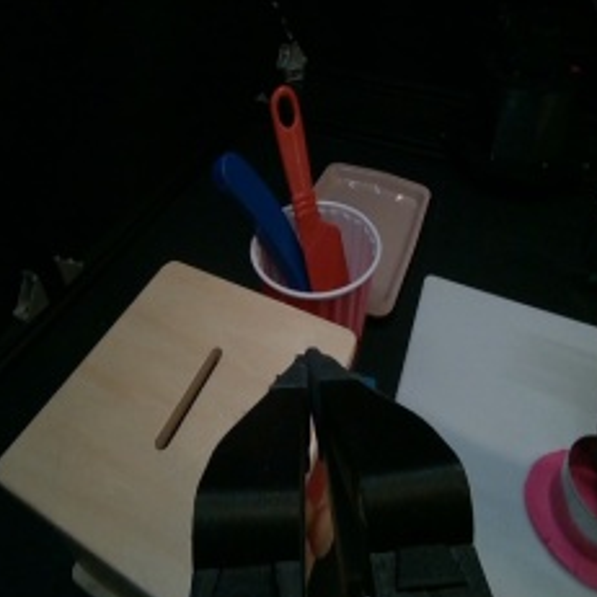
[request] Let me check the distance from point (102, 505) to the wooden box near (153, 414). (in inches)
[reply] 1.6 inches
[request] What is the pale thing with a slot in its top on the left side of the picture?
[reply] A light wooden box
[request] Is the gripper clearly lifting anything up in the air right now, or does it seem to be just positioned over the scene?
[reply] Just positioned over the scene
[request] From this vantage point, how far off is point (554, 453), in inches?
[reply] 12.2 inches
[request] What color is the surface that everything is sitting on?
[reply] Black or very dark
